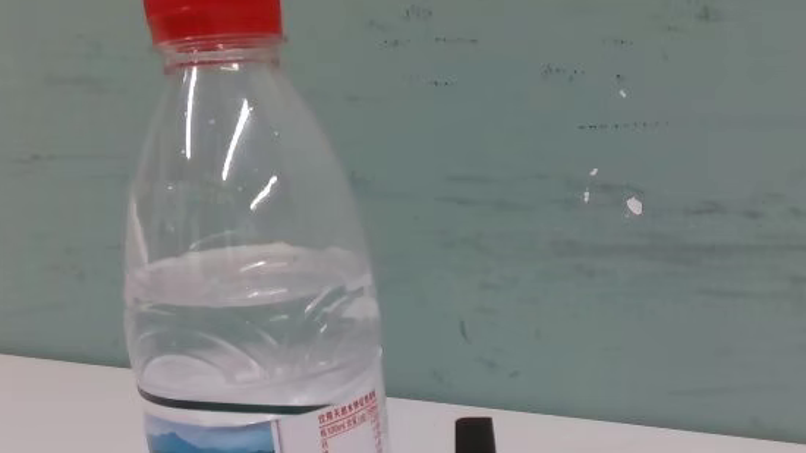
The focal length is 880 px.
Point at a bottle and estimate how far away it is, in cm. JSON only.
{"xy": [252, 311], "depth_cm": 20.5}
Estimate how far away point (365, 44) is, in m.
0.515
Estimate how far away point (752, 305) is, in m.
0.458
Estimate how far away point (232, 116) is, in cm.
20.9
